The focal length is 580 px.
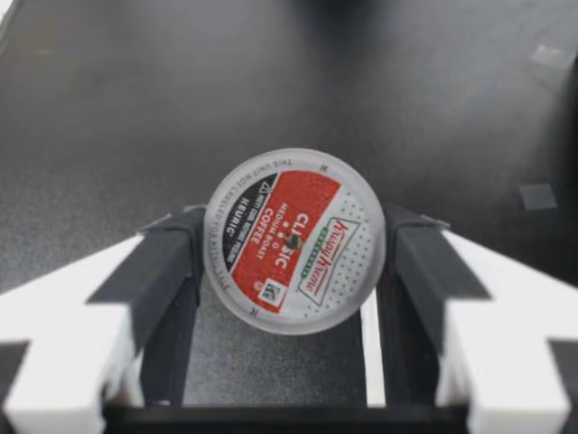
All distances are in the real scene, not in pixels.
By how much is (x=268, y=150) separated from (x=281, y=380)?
0.16 meters

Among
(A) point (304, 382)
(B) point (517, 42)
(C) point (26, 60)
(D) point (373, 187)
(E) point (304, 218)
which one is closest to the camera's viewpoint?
(E) point (304, 218)

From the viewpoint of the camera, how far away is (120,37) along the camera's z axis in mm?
487

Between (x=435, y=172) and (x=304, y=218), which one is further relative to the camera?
(x=435, y=172)

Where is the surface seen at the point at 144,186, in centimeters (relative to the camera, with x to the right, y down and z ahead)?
(-9.3, -2.5, 37.8)

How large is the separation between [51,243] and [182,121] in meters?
0.12

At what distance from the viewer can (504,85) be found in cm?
40.1

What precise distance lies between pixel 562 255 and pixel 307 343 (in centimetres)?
14.9

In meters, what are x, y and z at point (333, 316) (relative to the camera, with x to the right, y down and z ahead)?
(0.009, 0.018, 0.115)

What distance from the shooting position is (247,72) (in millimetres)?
439

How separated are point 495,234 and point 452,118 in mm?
97

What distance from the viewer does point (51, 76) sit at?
465 mm

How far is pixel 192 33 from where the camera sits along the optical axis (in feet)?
1.57

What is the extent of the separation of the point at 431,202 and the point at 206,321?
0.15 metres

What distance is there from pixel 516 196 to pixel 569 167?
0.137ft

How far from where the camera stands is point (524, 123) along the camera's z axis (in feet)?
1.24

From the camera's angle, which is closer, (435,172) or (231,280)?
(231,280)

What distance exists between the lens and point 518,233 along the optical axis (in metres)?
0.33

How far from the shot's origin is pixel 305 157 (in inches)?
4.52

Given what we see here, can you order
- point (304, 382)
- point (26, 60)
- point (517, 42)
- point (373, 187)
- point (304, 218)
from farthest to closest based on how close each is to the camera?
point (26, 60) > point (517, 42) > point (373, 187) > point (304, 382) > point (304, 218)

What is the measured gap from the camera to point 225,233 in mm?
117

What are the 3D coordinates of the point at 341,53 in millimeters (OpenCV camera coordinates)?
(42, -131, 440)
